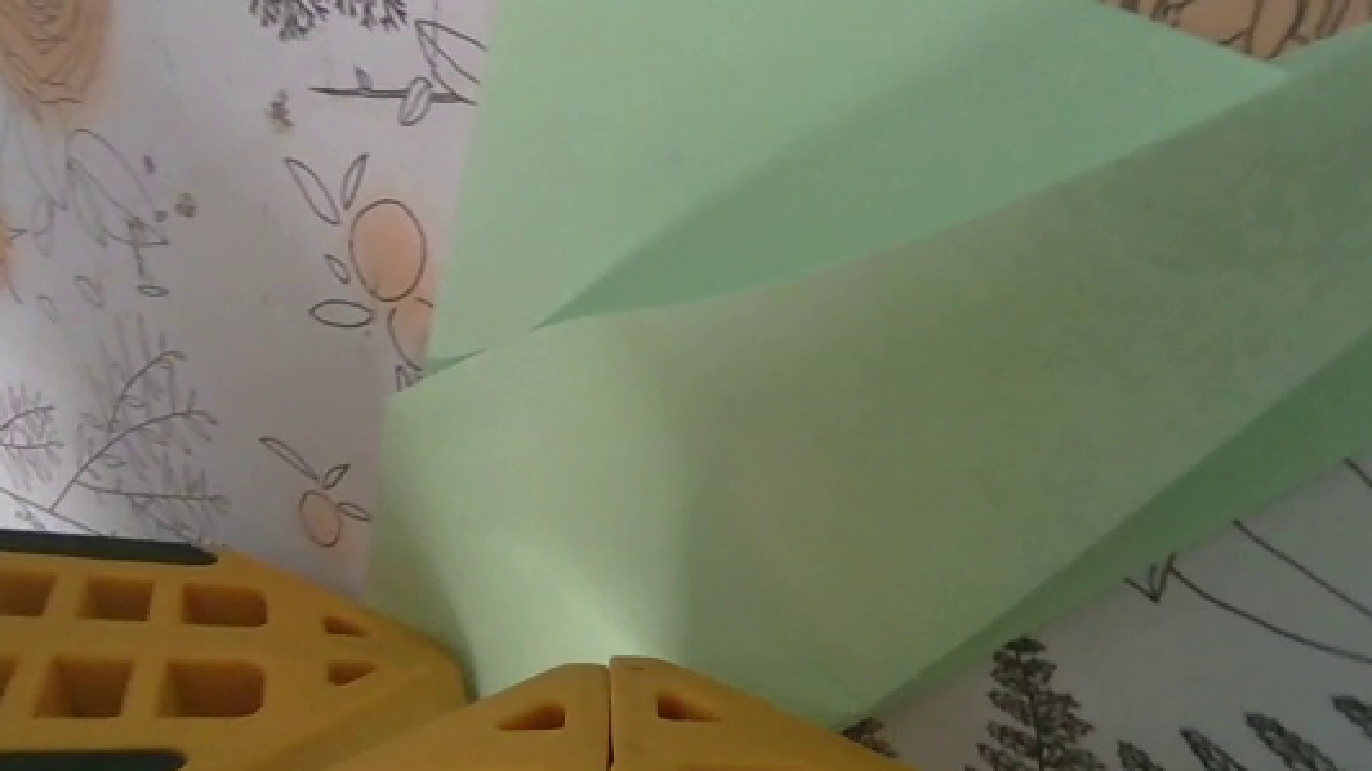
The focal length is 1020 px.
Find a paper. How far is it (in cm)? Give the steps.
Location: (790, 480)
Edges: (460, 239), (1258, 418)
Size in the image = √((1258 - 460)² + (418 - 239)²) = 818 px
Physical size ≈ 7.1 cm
Distance from the camera = focal length × physical size / size in the image = 1020 × 7.1 / 818 = 8.9 cm
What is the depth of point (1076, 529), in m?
0.074
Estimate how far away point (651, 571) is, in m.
0.098
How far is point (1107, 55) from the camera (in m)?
0.065
